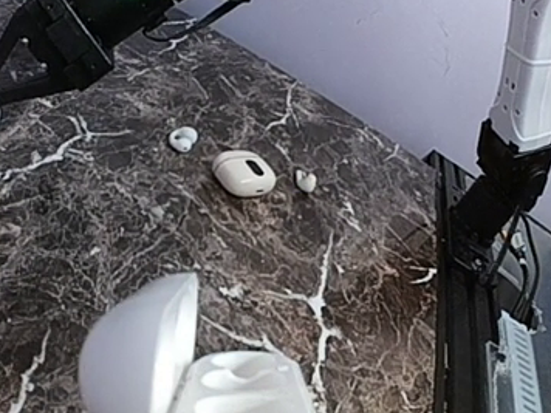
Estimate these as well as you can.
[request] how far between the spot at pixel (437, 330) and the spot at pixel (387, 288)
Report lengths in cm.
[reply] 5.7 cm
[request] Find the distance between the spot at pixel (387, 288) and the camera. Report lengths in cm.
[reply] 45.0 cm
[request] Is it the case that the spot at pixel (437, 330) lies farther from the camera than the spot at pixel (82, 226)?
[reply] yes
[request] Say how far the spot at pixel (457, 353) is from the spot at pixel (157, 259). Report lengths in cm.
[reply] 26.4 cm
